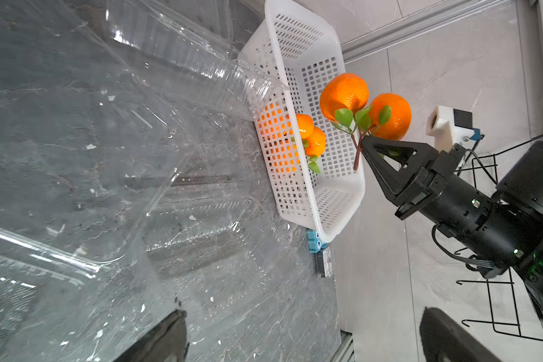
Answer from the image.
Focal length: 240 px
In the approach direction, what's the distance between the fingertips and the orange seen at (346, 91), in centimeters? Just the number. 26.0
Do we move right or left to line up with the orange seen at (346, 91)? right
